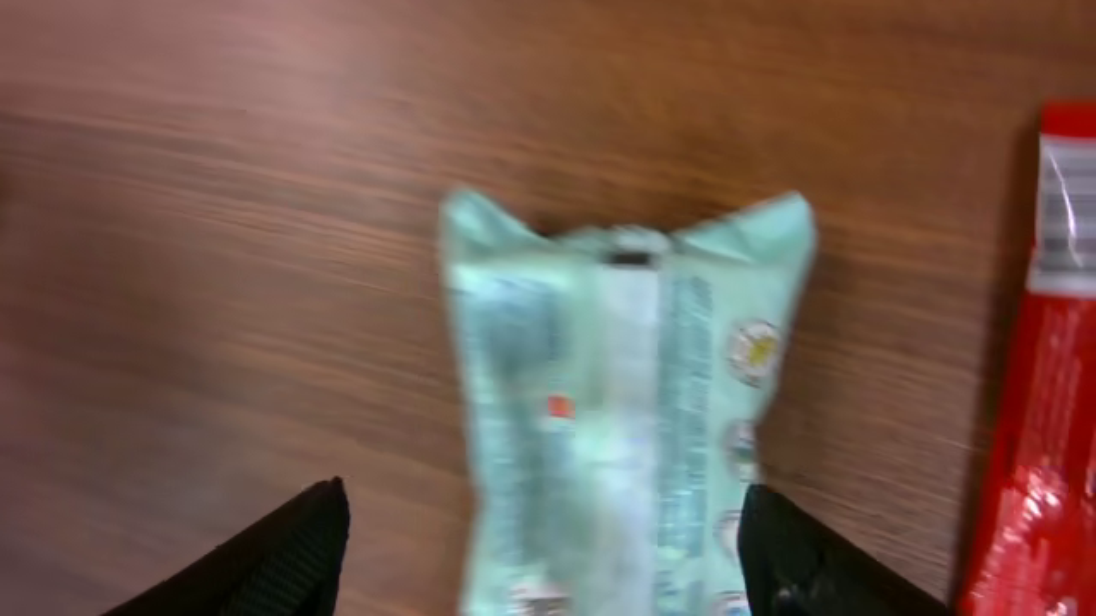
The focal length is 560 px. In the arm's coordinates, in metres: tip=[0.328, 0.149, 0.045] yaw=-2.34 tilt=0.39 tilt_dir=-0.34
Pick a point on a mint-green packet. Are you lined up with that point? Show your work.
Mint-green packet: at (617, 430)
Where the gripper would land: (564, 453)
Gap right in the image: about 0.011 m
Gap up in the image: about 0.007 m
Image right, in the arm's axes = (cos(yaw), sin(yaw)) = (cos(-2.34), sin(-2.34)) = (-0.696, -0.718)
Image up, in the arm's axes = (-sin(yaw), cos(yaw)) = (0.718, -0.696)
Move = gap right * image right + gap up * image up = 0.011 * (-0.696, -0.718) + 0.007 * (0.718, -0.696) = (-0.003, -0.013) m
Target = tip + move = (0.328, 0.149) + (-0.003, -0.013) = (0.325, 0.136) m
Length of the move = sqrt((-0.003)^2 + (-0.013)^2) = 0.013 m
Lined up (within 0.02 m)? 0.013 < 0.02, so yes
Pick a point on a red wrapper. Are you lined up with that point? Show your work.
Red wrapper: at (1045, 394)
Where the gripper would land: (564, 453)
Gap right in the image: about 0.105 m
Gap up in the image: about 0.014 m
Image right, in the arm's axes = (cos(yaw), sin(yaw)) = (cos(-2.34), sin(-2.34)) = (-0.696, -0.718)
Image up, in the arm's axes = (-sin(yaw), cos(yaw)) = (0.718, -0.696)
Move = gap right * image right + gap up * image up = 0.105 * (-0.696, -0.718) + 0.014 * (0.718, -0.696) = (-0.063, -0.085) m
Target = tip + move = (0.328, 0.149) + (-0.063, -0.085) = (0.265, 0.064) m
Length of the move = sqrt((-0.063)^2 + (-0.085)^2) = 0.106 m
Lined up (within 0.02 m)? 0.106 >= 0.02, so no
